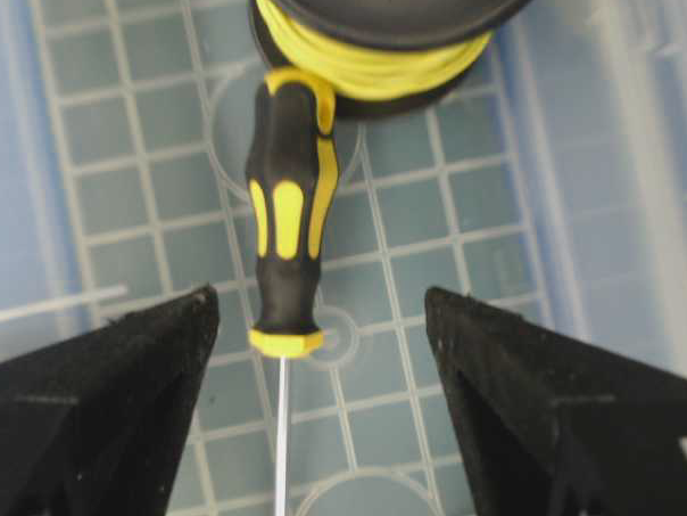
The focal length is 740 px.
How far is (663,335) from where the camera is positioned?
25.8 cm

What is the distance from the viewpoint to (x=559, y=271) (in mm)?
262

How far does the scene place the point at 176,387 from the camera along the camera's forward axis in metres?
0.131

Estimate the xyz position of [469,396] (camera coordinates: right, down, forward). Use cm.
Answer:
(2.2, 2.4, 13.0)

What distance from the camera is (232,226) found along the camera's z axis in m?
0.264

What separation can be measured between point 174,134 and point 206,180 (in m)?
0.020

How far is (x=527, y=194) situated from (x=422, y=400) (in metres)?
0.081

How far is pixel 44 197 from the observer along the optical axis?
0.879 feet

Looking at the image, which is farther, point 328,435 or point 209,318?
point 328,435

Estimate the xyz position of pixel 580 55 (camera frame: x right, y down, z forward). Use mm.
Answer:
(82, -70, 259)

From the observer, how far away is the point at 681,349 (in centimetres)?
25.8

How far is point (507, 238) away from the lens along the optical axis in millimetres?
262

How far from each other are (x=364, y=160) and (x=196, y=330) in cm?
14.1

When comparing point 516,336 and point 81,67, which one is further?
point 81,67

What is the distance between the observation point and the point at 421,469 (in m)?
0.260

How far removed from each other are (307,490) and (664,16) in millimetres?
206

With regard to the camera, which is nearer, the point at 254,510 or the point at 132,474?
the point at 132,474

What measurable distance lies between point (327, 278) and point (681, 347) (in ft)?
0.412

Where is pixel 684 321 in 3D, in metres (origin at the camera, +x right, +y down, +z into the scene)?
(0.118, 0.022, 0.257)

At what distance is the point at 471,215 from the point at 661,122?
7.2 cm

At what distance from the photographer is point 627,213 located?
259mm
